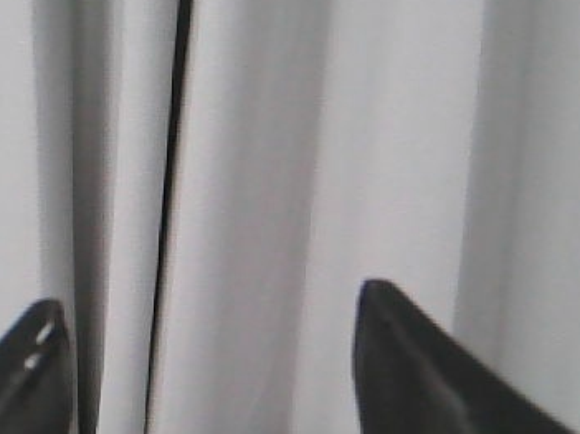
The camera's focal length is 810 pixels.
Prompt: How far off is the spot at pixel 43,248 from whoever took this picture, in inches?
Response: 24 in.

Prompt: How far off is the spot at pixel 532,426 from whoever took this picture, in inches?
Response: 3 in.

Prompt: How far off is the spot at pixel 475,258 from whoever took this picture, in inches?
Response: 26 in.

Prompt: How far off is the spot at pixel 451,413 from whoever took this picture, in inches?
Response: 3 in.

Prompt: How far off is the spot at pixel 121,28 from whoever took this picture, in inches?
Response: 22 in.

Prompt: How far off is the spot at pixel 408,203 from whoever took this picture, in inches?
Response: 25 in.

